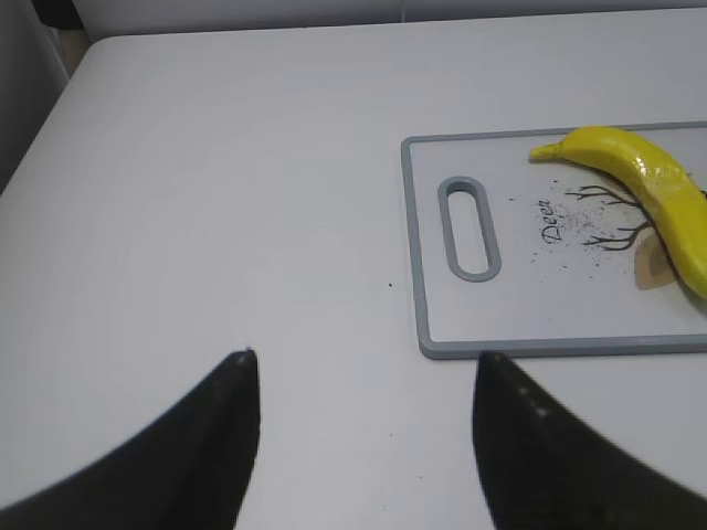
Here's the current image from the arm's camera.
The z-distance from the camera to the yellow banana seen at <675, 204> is 40.2cm.
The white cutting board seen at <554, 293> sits 39.3cm from the camera.
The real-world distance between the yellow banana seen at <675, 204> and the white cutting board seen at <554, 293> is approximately 11.3cm.
